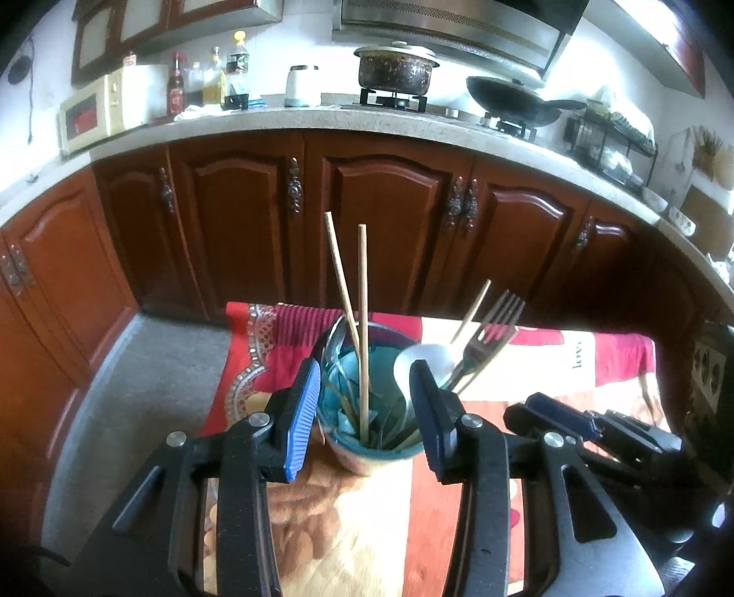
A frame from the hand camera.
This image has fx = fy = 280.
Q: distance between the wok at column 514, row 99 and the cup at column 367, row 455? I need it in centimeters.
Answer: About 91.4 cm.
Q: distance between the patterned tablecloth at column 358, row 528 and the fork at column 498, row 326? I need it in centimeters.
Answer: About 24.1 cm.
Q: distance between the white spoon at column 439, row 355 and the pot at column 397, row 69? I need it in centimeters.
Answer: About 74.6 cm.
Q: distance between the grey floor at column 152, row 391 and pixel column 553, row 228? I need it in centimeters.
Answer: About 143.0 cm.
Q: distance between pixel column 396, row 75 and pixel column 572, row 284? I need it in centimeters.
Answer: About 85.7 cm.
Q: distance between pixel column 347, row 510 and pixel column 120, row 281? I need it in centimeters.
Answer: About 116.3 cm.
